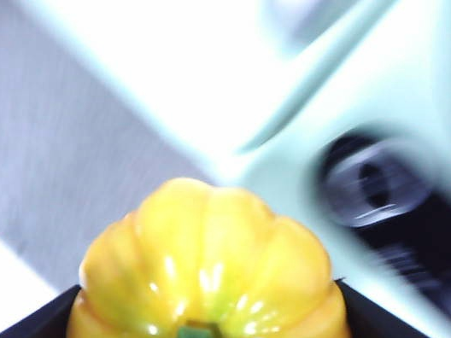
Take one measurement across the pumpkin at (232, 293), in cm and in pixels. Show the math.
Physical size ≈ 7.1 cm
Edges: (79, 293), (341, 293)
Apparent size = 341 - 79 = 262 px
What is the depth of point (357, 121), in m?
0.185
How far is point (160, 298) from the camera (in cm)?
9.4
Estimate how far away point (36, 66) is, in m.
0.265
